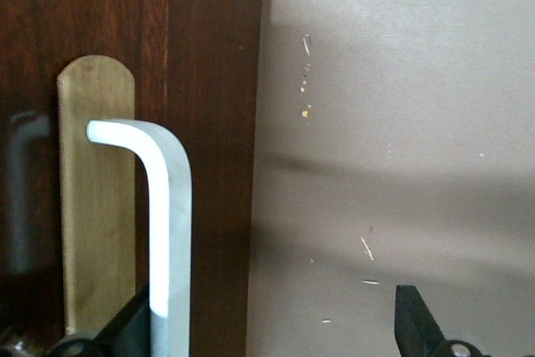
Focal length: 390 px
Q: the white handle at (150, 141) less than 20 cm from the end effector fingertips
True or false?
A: true
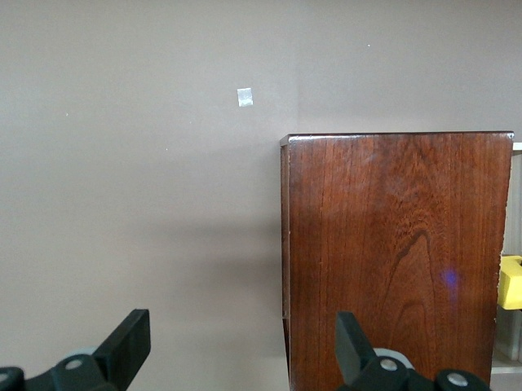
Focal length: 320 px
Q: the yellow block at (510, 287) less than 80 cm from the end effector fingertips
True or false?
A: true
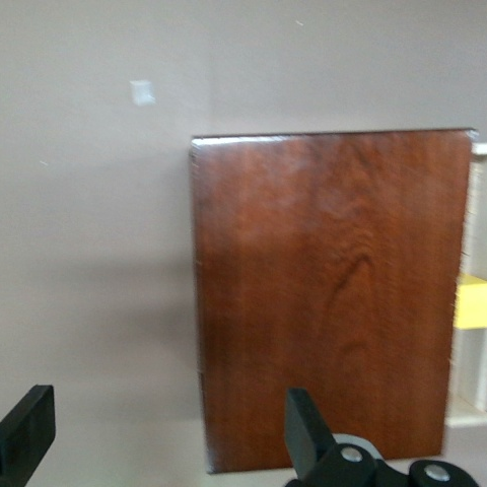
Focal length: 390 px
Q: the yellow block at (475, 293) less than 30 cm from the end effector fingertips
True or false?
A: false
